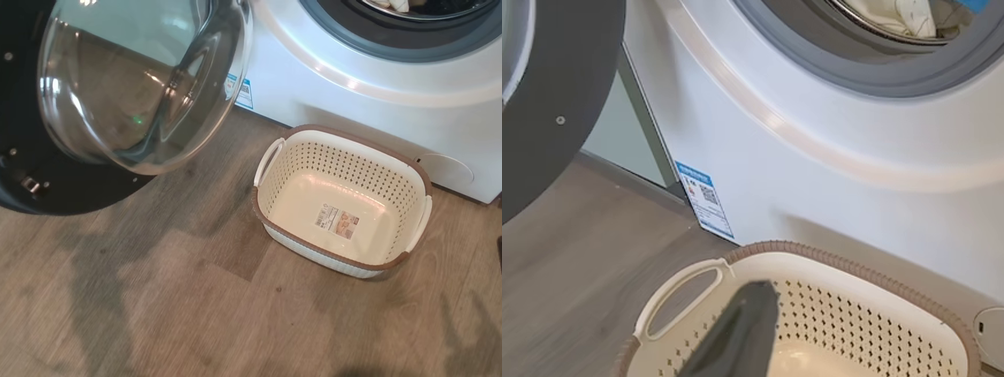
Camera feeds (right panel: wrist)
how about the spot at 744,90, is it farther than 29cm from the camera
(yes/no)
Yes.
